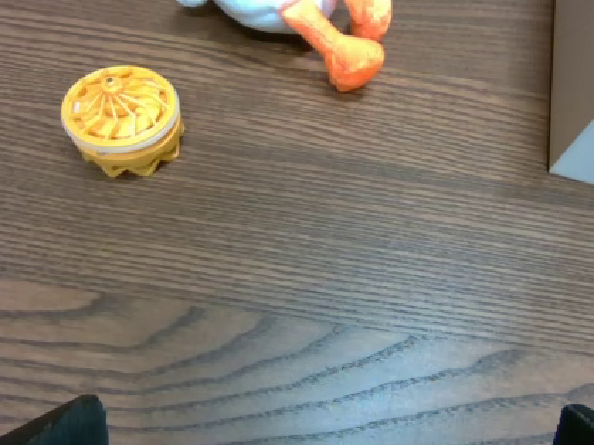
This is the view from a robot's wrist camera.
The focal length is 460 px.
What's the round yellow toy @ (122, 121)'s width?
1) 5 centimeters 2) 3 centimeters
1
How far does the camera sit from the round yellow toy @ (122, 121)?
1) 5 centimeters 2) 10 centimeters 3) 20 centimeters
3
